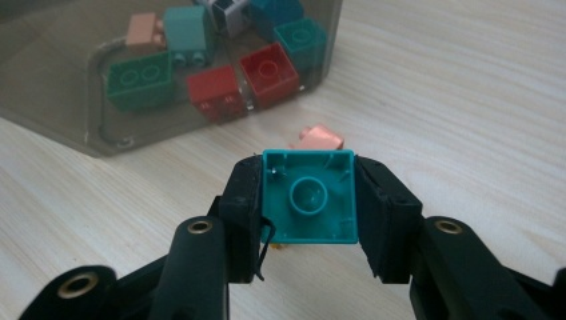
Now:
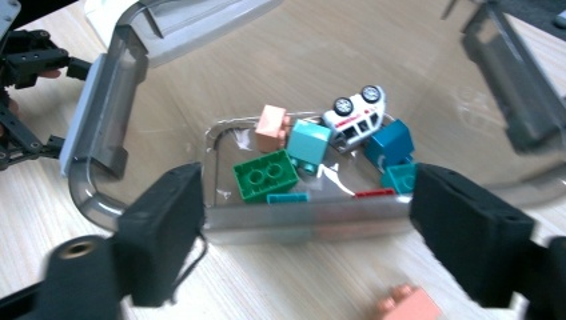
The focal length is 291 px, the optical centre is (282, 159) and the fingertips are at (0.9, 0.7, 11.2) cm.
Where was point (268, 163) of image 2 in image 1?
[145, 66]
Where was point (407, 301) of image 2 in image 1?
[304, 139]
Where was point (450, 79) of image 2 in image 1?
out of view
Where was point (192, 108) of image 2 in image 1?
[68, 42]
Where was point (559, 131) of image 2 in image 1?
out of view
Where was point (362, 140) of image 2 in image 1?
[241, 9]
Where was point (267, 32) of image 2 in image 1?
out of view
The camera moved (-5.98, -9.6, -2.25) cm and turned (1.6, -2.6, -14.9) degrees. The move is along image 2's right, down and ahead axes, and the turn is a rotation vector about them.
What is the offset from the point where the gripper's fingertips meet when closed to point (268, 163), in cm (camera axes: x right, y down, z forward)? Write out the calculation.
Same point in image 1: (145, 66)
Lens distortion: small
With the camera's turn undone = (145, 66) rotated by (-1.6, 2.6, 14.9) degrees = (188, 47)
Parallax in y = 47 - 163 = -116 px
Pixels from centre = 47 - 159 = -112 px
Depth = (focal length * move down - pixels from centre * move ahead) / parallax = (291 * (-9.6) - (-112) * (-2.25)) / (-116) = (-2793.6 - 252) / (-116) = -3045.6 / (-116) = 26.3 cm
Right of the camera = (x - centre x) * depth / focal length = (268 - 282) * 26.3 / 291 = -1.3 cm
Down from the camera = (y - centre y) * depth / focal length = (163 - 159) * 26.3 / 291 = 0.4 cm
From the fingertips = (right, down, depth) - fingertips = (-1.3, 0.4, 26.3) - (0.9, 0.7, 11.2) = (-2.2, -0.3, 15.1) cm
Between the fingers? no
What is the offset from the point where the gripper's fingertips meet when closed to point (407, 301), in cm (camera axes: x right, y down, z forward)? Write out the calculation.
Same point in image 1: (304, 139)
Lens distortion: small
With the camera's turn undone = (304, 139) rotated by (-1.6, 2.6, 14.9) degrees = (321, 155)
Parallax in y = 155 - 301 = -146 px
Pixels from centre = 155 - 159 = -4 px
Depth = (focal length * move down - pixels from centre * move ahead) / parallax = (291 * (-9.6) - (-4) * (-2.25)) / (-146) = (-2793.6 - 9) / (-146) = -2802.6 / (-146) = 19.2 cm
Right of the camera = (x - centre x) * depth / focal length = (407 - 282) * 19.2 / 291 = 8.2 cm
Down from the camera = (y - centre y) * depth / focal length = (301 - 159) * 19.2 / 291 = 9.4 cm
From the fingertips = (right, down, depth) - fingertips = (8.2, 9.4, 19.2) - (0.9, 0.7, 11.2) = (7.3, 8.7, 8.0) cm
Between the fingers? no
